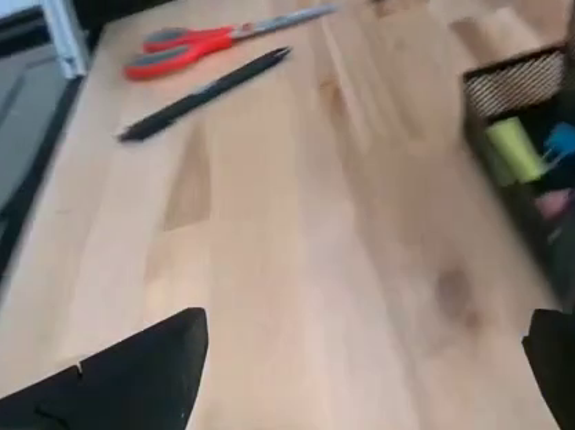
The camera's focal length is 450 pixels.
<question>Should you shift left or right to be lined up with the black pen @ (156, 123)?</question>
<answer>left</answer>
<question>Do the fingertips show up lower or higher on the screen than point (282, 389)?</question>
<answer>higher</answer>
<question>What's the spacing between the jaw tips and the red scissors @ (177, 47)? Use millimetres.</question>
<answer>around 370 mm</answer>
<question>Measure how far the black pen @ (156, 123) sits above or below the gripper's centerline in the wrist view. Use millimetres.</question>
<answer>up: 27 mm</answer>
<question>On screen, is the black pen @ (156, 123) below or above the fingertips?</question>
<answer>above</answer>
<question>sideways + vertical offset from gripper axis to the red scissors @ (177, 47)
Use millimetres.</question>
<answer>left: 144 mm; up: 84 mm</answer>
